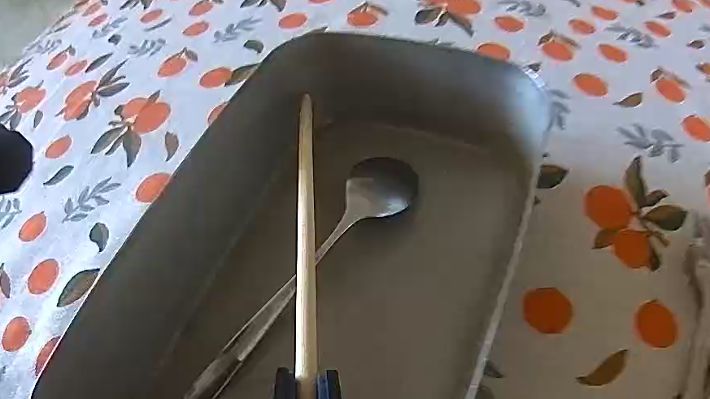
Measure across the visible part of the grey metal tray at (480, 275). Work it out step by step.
Physical span ≈ 13.4 cm
Edges: (131, 231), (486, 348)
Apparent span = √((486 − 131)² + (348 − 231)²) = 374 px
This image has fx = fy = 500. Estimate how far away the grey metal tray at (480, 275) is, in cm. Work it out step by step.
Distance from the camera = focal length × physical span / apparent span = 500 × 13.4 / 374 = 17.9 cm
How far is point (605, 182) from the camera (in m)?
0.203
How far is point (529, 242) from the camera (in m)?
0.195
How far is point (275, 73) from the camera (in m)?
0.212
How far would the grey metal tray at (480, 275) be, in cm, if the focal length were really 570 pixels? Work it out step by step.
Distance from the camera = focal length × physical span / apparent span = 570 × 13.4 / 374 = 20.4 cm
